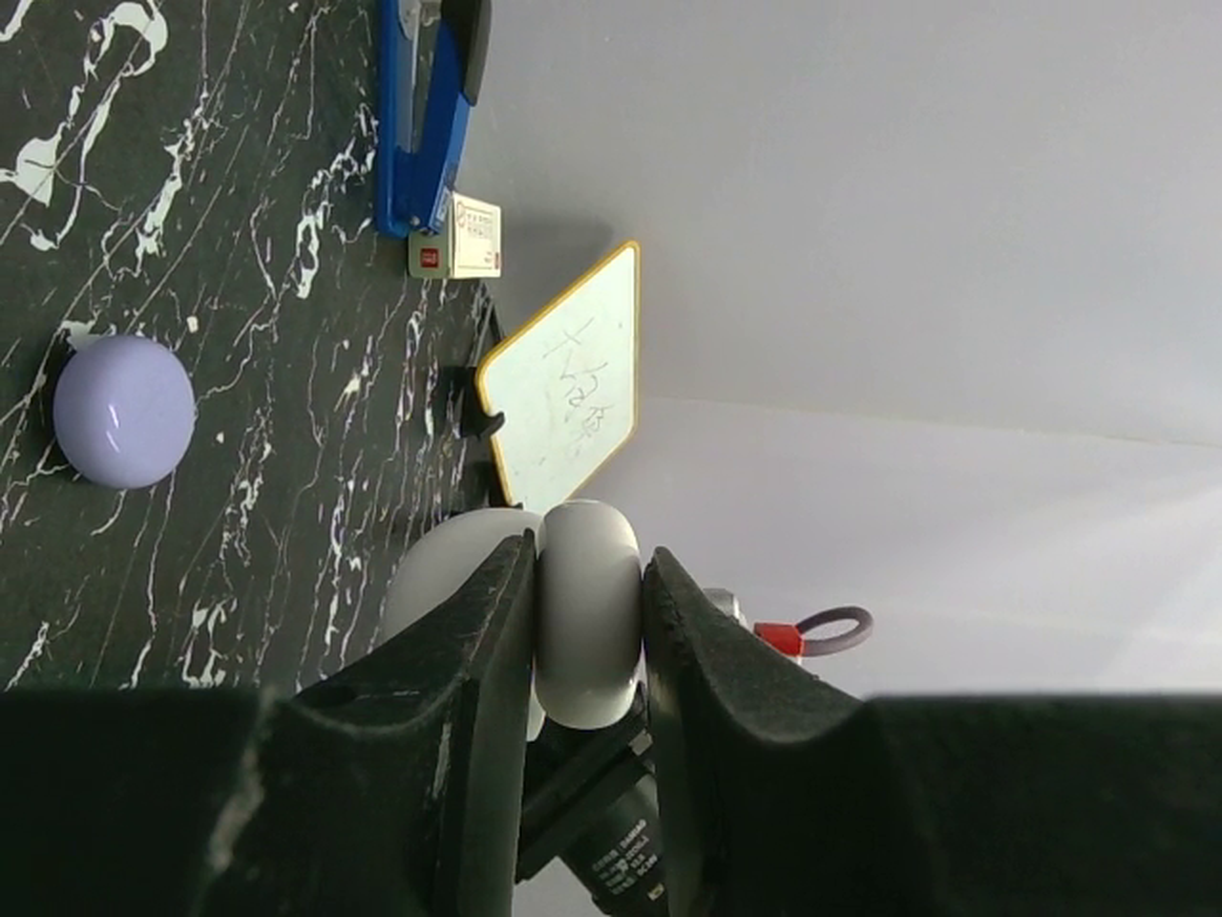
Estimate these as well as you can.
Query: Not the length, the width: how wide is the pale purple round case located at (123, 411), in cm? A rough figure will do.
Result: ~5 cm
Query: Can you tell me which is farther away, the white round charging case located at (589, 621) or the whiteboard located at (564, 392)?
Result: the whiteboard
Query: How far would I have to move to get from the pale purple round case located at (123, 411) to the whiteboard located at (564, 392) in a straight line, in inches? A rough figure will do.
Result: ~20 in
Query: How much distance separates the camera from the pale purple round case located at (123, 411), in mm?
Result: ~226 mm
